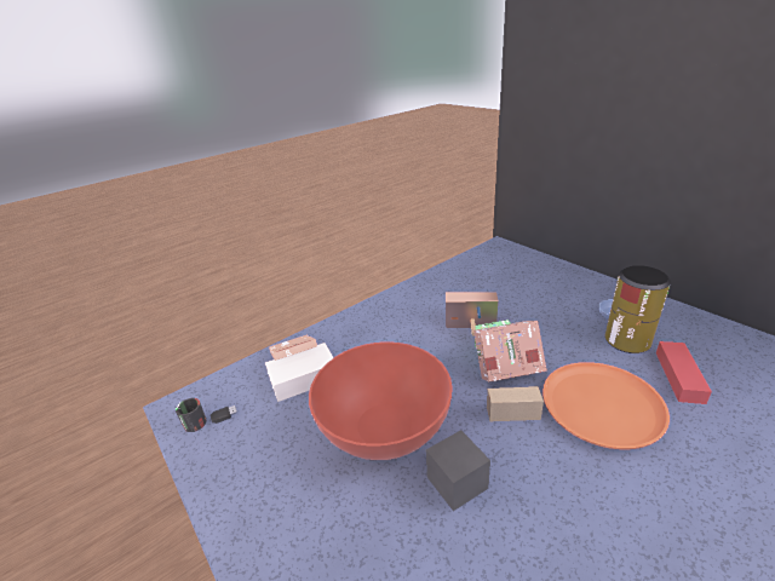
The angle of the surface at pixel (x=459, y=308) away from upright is 2°.
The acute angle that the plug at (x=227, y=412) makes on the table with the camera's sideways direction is 26°.
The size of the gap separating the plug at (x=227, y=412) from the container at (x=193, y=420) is 0.6 cm.
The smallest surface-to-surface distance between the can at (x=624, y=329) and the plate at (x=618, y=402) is 5.3 cm.
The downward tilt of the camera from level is 32°.
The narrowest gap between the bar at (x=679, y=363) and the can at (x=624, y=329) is 0.9 cm.
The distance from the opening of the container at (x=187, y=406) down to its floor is 3.0 cm.
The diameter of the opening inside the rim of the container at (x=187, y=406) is 2.7 cm.
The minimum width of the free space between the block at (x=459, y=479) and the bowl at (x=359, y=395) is 0.9 cm.
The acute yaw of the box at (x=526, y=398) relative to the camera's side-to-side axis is 1°.
